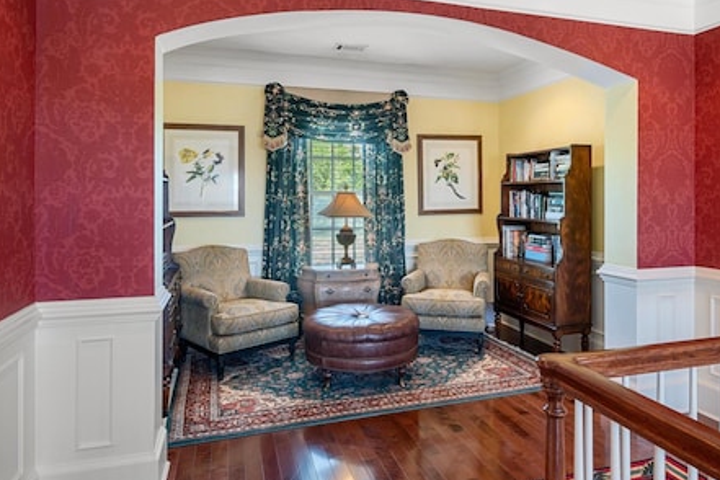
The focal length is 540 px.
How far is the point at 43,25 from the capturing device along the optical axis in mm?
2339

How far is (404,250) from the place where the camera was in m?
5.54

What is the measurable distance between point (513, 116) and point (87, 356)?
15.0 feet

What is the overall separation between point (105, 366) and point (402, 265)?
3437 millimetres

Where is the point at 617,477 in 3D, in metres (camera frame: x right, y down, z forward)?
(0.55, 0.51, 1.15)

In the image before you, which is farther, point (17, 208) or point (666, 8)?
point (666, 8)

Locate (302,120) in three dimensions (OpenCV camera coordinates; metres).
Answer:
(-0.55, -1.18, 5.23)

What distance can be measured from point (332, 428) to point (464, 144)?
3574 mm

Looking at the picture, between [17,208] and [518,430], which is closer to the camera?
[17,208]

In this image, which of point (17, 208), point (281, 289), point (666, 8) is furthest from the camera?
point (281, 289)

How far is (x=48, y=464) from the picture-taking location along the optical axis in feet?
7.97

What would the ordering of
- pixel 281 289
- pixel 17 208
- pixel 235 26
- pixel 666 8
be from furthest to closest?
pixel 281 289, pixel 666 8, pixel 235 26, pixel 17 208

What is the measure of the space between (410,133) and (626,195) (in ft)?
8.77

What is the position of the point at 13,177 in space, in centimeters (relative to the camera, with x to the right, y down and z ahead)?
(-133, -25, 216)

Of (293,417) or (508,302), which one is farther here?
(508,302)

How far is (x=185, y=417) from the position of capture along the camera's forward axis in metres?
3.41

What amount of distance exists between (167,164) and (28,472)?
3106mm

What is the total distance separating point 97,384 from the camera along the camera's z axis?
2476mm

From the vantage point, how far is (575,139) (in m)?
4.64

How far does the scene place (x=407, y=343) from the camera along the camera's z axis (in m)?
3.82

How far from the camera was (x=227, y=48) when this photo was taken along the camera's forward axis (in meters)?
4.88

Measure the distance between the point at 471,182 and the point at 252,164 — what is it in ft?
7.64

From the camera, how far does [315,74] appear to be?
525 cm
